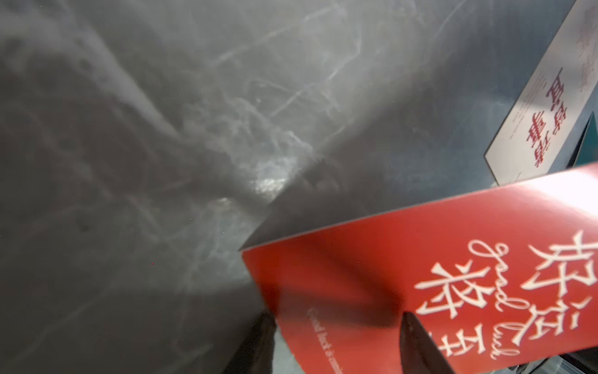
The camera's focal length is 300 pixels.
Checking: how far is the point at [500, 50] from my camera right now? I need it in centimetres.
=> about 10.7 centimetres
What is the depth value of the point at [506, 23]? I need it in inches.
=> about 4.1 inches
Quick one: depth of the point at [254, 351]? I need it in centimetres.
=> about 8.3 centimetres
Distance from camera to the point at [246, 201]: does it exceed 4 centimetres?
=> yep
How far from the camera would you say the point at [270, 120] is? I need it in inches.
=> about 2.8 inches
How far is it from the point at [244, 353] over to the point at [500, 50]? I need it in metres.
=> about 0.133 metres
